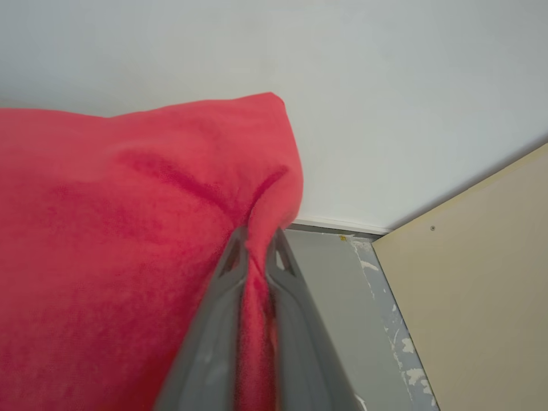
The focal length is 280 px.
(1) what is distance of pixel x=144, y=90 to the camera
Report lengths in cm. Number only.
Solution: 37.2
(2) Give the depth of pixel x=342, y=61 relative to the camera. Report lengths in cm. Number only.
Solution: 39.4
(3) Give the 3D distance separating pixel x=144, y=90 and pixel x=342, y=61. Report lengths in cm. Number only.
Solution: 26.6
